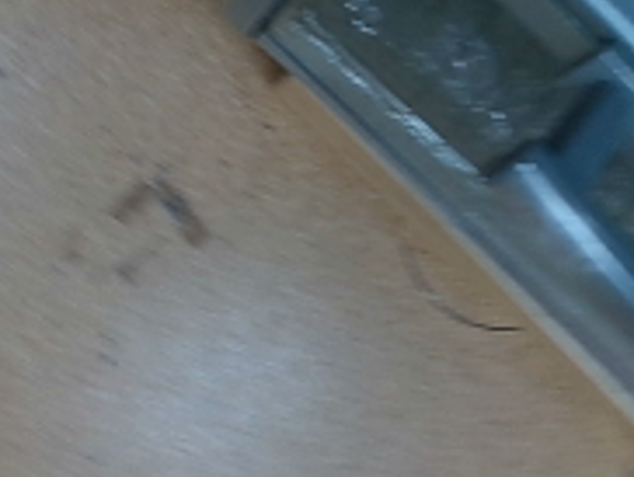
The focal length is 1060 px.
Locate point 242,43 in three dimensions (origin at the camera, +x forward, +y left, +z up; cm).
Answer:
(51.3, 3.6, 9.5)

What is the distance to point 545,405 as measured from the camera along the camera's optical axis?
551 mm

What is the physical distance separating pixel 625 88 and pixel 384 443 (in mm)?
287

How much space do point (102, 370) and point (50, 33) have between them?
162 mm

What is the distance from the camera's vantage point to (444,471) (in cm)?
54.3

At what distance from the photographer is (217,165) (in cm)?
51.4

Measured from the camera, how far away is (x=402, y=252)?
0.532 m

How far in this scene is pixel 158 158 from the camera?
1.667 ft

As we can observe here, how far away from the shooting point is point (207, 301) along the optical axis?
516 mm

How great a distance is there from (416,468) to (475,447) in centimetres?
3.2

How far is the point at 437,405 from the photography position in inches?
21.28

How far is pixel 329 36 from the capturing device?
0.407m

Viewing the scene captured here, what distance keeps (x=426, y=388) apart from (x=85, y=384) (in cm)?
16.9

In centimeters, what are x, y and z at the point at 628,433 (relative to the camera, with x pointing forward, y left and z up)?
(56.0, -16.1, -10.1)

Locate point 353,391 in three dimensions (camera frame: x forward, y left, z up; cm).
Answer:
(53.2, -1.8, -7.6)

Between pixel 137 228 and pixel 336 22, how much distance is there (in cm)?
16.2

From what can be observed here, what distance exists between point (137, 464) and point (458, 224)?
0.194 meters

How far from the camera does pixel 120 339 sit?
51.0 centimetres
